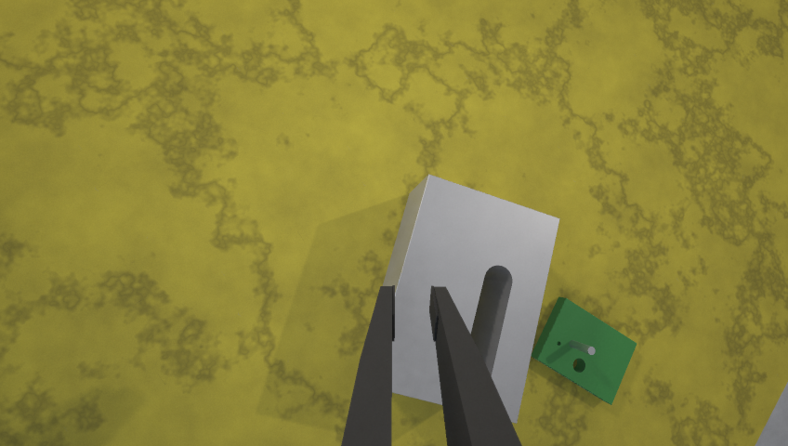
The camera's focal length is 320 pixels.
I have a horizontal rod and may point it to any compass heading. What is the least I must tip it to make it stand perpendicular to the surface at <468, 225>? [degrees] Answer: 90 degrees
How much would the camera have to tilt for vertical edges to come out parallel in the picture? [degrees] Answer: 79 degrees
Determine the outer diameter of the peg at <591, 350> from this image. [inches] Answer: 0.3 inches
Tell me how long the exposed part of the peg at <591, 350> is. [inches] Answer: 1.0 inches
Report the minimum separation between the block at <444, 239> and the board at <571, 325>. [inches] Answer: 1.9 inches
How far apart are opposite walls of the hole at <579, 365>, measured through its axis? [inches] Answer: 0.5 inches
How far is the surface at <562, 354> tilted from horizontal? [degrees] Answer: 0 degrees
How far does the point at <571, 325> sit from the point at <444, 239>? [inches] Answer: 7.0 inches
